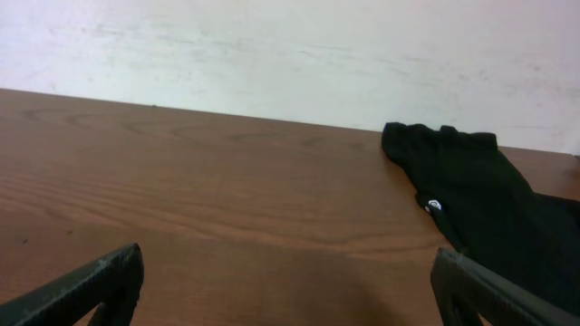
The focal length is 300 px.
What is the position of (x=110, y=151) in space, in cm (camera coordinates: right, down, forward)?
(-27.4, -1.6, 45.2)

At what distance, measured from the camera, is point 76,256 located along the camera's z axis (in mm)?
285

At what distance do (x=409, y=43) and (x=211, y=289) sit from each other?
49.7 centimetres

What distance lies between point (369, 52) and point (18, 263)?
0.56 metres

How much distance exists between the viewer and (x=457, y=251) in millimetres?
340

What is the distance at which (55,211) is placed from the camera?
1.098ft

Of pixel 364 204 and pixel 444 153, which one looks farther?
pixel 444 153

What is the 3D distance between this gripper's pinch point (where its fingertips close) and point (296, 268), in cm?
21.8

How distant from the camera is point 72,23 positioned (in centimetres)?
54.8

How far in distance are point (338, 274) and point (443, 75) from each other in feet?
1.42

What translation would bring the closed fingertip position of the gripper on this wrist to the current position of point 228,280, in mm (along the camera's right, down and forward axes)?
(-56, 78, 185)

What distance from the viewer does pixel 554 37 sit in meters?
0.49

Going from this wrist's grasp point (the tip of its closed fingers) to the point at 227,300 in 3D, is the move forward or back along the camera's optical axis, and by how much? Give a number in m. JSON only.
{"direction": "forward", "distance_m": 0.168}

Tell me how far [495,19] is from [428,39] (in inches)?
4.21

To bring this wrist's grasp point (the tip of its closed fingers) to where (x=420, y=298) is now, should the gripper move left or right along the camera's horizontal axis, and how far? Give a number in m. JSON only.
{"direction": "right", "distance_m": 0.128}

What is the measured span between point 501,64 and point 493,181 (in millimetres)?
227

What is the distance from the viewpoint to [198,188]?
0.40 metres

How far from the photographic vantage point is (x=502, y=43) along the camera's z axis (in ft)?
1.65

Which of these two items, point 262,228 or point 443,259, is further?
point 262,228

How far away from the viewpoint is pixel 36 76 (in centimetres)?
61.2

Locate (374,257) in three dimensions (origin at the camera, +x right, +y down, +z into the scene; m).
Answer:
(0.096, 0.105, 0.321)

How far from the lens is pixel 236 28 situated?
52.4 centimetres

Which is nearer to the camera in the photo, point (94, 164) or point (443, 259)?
point (443, 259)

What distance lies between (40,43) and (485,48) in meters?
0.84

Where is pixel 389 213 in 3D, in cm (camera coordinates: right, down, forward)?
(13.5, 6.8, 38.8)

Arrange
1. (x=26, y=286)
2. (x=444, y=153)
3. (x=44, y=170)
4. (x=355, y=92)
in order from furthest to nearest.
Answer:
(x=355, y=92)
(x=444, y=153)
(x=44, y=170)
(x=26, y=286)

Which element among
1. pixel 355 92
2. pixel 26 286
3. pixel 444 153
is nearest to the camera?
pixel 26 286
